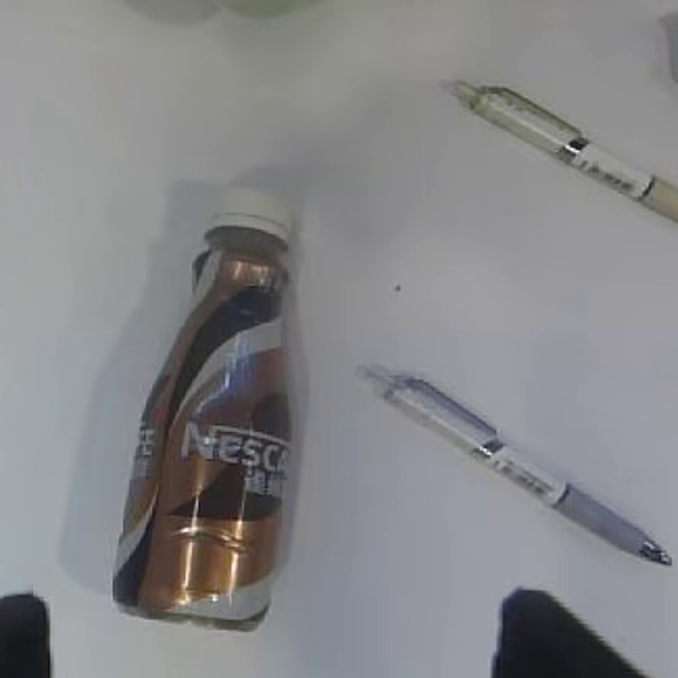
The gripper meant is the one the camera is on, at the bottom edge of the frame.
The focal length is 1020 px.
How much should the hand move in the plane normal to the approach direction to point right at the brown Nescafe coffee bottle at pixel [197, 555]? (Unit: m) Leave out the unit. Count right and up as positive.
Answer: -0.024, -0.104
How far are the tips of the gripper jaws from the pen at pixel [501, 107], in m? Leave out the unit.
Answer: 0.369
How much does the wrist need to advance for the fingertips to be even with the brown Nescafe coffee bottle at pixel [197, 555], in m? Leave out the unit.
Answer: 0.206
